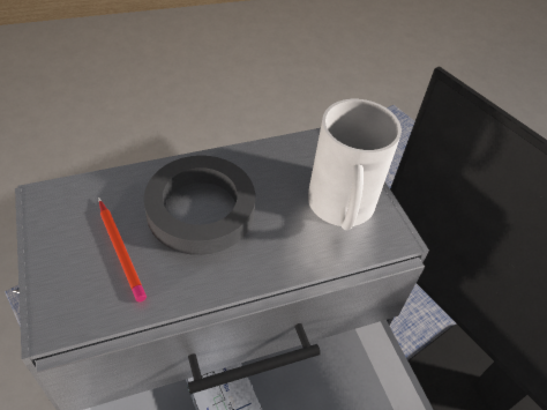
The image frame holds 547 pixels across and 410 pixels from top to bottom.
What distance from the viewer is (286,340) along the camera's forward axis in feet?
1.868

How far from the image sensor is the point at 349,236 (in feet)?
1.803

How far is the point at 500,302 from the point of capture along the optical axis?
67.5 cm

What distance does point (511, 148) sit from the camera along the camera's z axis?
55.9 cm

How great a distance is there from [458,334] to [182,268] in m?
0.552

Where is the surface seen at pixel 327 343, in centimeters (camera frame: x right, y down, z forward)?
(7.2, 18.6, 72.2)

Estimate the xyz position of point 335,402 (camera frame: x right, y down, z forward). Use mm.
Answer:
(77, 246, 673)

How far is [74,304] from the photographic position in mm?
477

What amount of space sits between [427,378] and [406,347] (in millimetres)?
58

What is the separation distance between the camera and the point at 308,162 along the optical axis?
612 mm

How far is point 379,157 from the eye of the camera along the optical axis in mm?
481

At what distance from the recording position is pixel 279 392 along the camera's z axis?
0.676m

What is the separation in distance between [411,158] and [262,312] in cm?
31.4

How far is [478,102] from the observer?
0.567 m

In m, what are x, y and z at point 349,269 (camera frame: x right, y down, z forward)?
(0.074, 0.063, 0.524)
